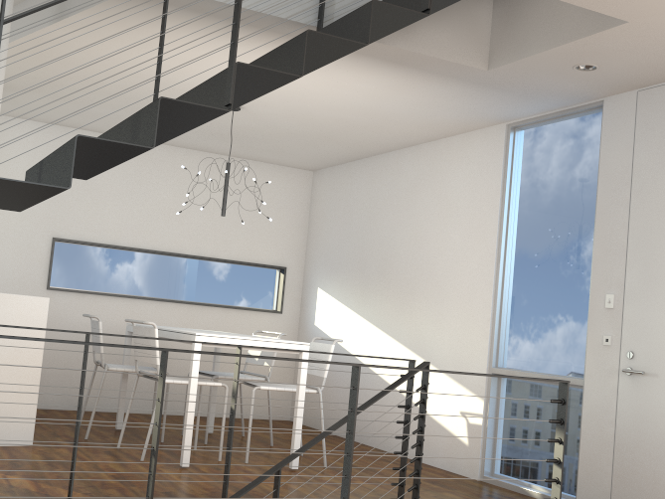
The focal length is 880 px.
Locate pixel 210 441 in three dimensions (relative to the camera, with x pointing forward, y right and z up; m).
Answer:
(5.81, -0.81, -1.28)

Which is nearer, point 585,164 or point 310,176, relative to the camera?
point 585,164

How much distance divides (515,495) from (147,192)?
3.77 m

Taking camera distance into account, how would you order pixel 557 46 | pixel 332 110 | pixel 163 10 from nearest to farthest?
pixel 163 10 → pixel 557 46 → pixel 332 110

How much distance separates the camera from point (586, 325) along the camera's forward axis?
4853 millimetres

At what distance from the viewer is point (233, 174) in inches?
294

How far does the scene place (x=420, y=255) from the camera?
6197 millimetres

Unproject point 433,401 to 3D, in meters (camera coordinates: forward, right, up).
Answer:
(5.85, 0.66, -1.00)

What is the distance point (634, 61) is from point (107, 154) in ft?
8.50

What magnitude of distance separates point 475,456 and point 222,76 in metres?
3.29

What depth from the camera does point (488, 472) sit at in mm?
5372

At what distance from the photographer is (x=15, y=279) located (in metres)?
6.57

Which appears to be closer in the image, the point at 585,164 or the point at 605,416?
the point at 605,416

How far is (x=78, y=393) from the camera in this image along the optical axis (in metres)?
6.77

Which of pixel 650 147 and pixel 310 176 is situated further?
pixel 310 176

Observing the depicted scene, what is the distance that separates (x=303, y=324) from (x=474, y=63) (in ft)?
11.9

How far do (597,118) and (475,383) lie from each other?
1733 mm

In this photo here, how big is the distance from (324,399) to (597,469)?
2939 mm

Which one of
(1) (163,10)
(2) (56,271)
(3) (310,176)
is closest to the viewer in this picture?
(1) (163,10)

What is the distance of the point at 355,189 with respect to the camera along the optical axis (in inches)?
281

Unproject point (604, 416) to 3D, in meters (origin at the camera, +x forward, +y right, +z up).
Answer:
(4.57, 1.38, -0.85)

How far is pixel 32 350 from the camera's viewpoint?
4.90 m

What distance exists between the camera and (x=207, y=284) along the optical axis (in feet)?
24.3
